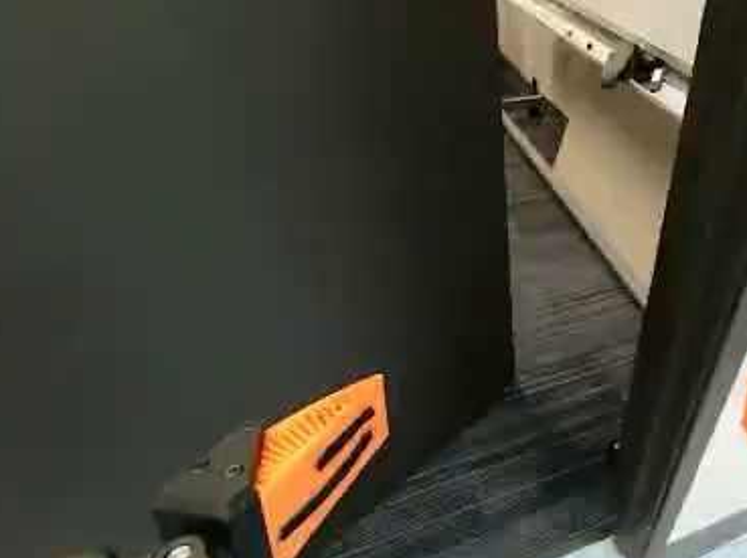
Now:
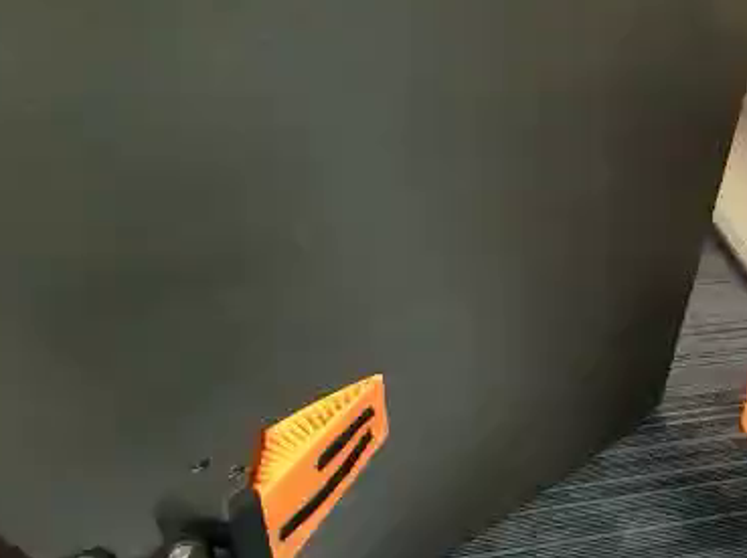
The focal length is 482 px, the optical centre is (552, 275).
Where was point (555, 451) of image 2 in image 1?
[404, 440]
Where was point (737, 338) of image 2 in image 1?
[587, 304]
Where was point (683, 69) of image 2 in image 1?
[417, 50]
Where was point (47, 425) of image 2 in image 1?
out of view
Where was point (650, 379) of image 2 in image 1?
[494, 352]
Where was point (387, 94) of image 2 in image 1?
[44, 97]
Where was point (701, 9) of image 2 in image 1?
out of view
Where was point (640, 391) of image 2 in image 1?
[486, 366]
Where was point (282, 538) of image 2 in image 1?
on the gripper
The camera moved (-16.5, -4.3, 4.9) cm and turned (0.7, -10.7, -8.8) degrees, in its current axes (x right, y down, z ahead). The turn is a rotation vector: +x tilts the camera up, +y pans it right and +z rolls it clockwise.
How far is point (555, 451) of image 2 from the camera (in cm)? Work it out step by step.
Match in image 1: (404, 440)
Lens distortion: small
Corrected for the turn = (404, 440) rotated by (-0.7, 10.7, 8.8) degrees = (475, 422)
Disparity in x = 475 - 555 = -80 px
Pixels from centre = 475 - 552 = -77 px
Depth = (focal length × move right - pixels from centre × move ahead) / disparity = (482 × (-16.5) - (-77) × 4.9) / (-80) = (-7953 - (-377.3)) / (-80) = -7575.7 / (-80) = 94.7 cm
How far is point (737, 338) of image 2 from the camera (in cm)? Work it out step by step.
Match in image 1: (587, 304)
Lens distortion: small
Corrected for the turn = (587, 304) rotated by (-0.7, 10.7, 8.8) degrees = (674, 323)
Disparity in x = 674 - 737 = -63 px
Pixels from centre = 674 - 552 = 122 px
Depth = (focal length × move right - pixels from centre × move ahead) / disparity = (482 × (-16.5) - 122 × 4.9) / (-63) = (-7953 - 597.8) / (-63) = -8550.8 / (-63) = 135.7 cm
